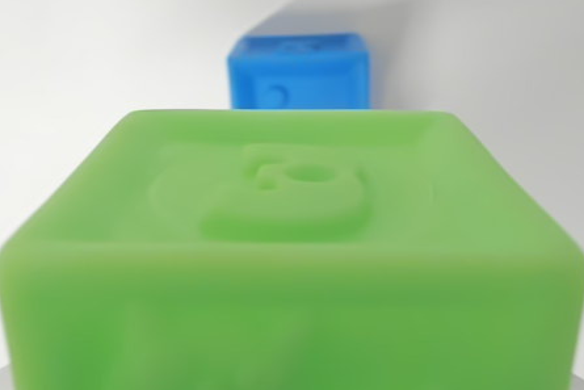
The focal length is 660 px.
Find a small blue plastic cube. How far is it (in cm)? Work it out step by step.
Pixel: (320, 70)
Endpoints: (229, 70), (368, 70)
Span in the image = 368 − 229 = 139 px
True span ≈ 5.3 cm
Distance = focal length × true span / span in the image = 660 × 5.3 / 139 = 25.2 cm
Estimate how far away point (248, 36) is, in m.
0.295
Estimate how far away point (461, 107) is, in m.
0.304
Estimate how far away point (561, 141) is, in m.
0.309
